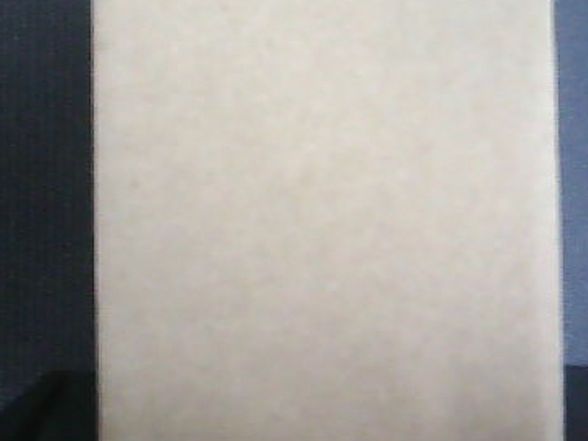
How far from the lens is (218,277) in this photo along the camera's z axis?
0.08 metres

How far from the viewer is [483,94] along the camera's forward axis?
0.255 feet

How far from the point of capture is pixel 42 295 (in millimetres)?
238

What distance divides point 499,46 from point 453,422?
3.6 cm

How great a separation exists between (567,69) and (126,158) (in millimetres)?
255

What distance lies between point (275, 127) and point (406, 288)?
0.02 metres

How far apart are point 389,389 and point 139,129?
0.114 feet

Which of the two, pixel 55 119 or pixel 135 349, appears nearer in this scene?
pixel 135 349

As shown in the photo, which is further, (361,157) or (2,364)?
(2,364)

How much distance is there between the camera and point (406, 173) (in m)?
0.08

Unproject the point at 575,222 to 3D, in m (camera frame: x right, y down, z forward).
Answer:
(0.116, 0.001, 0.333)

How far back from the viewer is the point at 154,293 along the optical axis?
0.08 meters

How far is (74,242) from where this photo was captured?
9.54 inches

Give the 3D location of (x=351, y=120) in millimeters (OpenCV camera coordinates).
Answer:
(6, -10, 78)

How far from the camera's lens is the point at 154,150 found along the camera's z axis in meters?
0.08

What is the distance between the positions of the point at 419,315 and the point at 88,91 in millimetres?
189

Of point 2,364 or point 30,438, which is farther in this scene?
point 2,364

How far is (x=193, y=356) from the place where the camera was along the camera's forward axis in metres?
0.08

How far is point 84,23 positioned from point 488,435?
20.3 cm

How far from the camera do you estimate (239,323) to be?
7.9 cm

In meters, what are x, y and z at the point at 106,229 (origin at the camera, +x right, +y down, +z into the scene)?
(-0.018, 0.001, 0.080)
